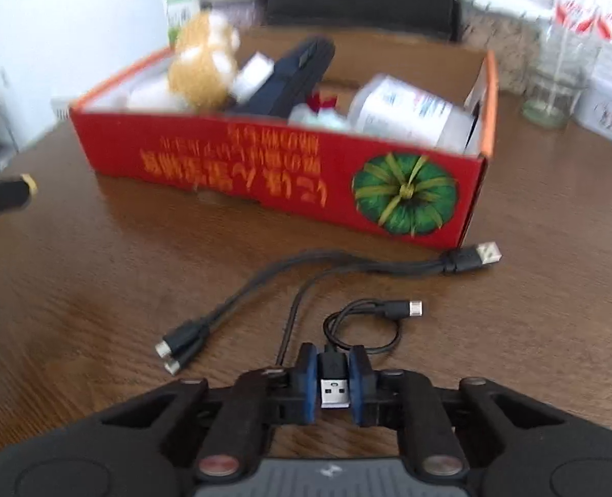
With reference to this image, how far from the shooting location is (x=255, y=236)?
241mm

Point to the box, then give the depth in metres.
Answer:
(279, 165), 0.223 metres

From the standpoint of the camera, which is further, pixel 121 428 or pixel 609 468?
pixel 121 428

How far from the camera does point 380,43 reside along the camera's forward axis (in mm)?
351

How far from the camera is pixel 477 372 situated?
166 mm

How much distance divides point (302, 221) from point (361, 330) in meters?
0.09

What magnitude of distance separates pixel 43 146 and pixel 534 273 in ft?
1.77

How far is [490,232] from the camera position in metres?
0.23

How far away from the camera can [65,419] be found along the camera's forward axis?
15.7cm

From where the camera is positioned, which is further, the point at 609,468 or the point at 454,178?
the point at 454,178

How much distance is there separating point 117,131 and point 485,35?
410 millimetres

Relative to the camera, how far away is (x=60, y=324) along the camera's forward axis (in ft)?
0.66

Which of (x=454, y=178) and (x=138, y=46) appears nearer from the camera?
(x=454, y=178)

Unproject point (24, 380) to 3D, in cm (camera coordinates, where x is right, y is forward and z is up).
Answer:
(-17.2, 17.3, -7.6)

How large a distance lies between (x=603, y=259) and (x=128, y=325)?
0.31m

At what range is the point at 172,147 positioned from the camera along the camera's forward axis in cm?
24.8

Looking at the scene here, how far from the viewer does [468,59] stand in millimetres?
321

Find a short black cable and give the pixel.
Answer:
(367, 324)

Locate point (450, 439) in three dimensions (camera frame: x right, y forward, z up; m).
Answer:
(0.026, 0.061, -0.036)
